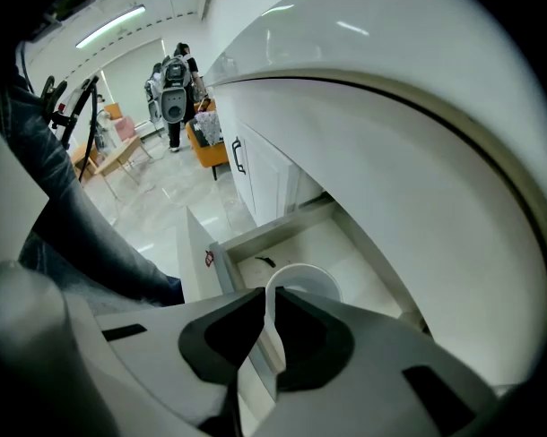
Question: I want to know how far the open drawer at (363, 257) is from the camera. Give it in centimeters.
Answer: 22.8 centimeters

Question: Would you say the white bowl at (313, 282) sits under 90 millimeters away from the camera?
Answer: nope

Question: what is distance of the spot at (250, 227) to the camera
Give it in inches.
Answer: 37.8 inches

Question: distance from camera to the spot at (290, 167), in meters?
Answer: 0.184 meters

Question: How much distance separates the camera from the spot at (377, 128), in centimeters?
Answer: 6.2 centimeters

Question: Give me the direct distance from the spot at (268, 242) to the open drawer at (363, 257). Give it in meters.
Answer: 0.186 meters

